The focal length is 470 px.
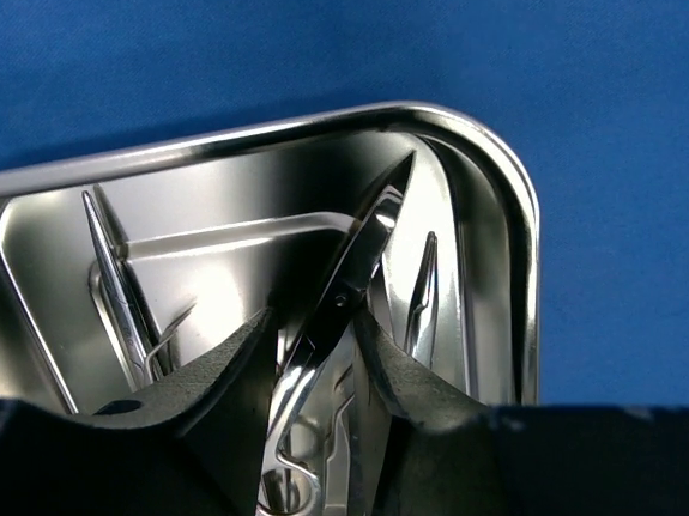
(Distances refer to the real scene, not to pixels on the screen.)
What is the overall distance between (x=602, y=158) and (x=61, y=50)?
0.15m

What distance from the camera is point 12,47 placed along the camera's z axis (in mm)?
123

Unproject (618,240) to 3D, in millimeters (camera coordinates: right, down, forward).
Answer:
(84, -6, 145)

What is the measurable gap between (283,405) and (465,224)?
0.08 m

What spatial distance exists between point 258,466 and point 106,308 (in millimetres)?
82

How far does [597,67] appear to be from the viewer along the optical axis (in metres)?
0.13

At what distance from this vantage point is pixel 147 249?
144 mm

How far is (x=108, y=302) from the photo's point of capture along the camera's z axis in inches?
5.96

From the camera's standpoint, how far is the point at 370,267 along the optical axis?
0.457 feet

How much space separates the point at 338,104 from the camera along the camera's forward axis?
0.425 feet

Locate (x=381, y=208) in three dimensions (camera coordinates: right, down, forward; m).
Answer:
(0.011, -0.014, 0.135)

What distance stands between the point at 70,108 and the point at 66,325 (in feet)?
0.23

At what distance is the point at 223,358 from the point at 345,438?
0.281 feet

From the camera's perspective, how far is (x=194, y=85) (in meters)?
0.13

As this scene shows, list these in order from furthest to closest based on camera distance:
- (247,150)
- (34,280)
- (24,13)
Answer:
1. (34,280)
2. (24,13)
3. (247,150)

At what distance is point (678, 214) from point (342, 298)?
4.10 inches

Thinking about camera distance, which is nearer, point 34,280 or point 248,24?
point 248,24

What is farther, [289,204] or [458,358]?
[458,358]

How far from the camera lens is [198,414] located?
0.223ft

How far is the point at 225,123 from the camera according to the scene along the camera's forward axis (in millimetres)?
131

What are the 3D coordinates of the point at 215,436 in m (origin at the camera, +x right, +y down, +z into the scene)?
(-0.019, 0.026, 0.068)

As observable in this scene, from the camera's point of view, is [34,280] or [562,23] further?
[34,280]

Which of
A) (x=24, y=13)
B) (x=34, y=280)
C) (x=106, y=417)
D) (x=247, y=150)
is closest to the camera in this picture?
(x=106, y=417)
